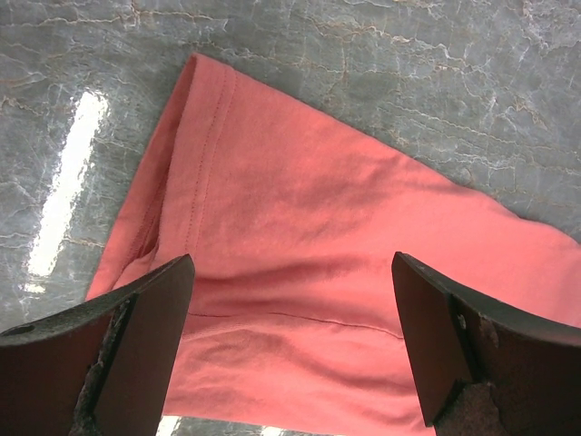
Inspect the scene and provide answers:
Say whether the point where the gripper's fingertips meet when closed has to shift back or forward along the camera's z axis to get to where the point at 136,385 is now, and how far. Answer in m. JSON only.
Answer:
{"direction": "back", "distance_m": 0.052}

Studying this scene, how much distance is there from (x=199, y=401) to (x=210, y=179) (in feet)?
0.505

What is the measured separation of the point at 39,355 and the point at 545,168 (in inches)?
14.41

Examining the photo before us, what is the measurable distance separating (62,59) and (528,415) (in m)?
0.214

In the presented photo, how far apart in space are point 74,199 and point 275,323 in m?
0.133

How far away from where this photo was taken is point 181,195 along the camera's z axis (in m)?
0.185

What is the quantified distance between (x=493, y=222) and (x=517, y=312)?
231mm

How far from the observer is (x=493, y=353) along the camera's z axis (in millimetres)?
73

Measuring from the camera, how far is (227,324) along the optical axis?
20.3 centimetres

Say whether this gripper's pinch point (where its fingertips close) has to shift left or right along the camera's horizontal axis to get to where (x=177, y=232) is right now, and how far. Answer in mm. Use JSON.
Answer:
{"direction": "left", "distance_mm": 60}

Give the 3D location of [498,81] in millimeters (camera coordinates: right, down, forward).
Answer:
(151, -103, 262)

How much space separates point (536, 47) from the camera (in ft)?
0.873

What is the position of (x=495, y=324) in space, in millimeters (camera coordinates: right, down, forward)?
(42, 22, 74)

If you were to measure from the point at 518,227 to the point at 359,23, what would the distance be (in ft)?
0.713

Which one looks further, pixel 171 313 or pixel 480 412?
pixel 171 313

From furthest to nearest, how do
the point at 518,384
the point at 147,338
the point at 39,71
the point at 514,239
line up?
1. the point at 514,239
2. the point at 39,71
3. the point at 147,338
4. the point at 518,384

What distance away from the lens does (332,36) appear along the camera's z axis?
0.208 meters

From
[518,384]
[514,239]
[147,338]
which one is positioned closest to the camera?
[518,384]

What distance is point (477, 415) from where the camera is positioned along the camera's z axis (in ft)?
0.262

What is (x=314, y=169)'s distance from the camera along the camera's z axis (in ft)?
0.722

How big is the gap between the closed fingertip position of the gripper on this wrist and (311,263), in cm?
8.5

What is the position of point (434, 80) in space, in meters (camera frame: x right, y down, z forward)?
(0.095, -0.095, 0.242)

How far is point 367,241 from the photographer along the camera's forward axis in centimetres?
25.1

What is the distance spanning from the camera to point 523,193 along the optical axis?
0.306m

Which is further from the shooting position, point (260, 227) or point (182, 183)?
point (260, 227)

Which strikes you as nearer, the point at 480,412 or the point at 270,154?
the point at 480,412

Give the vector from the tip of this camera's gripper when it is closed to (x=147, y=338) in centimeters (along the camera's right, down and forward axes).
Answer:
(-4.2, 1.6, -4.5)
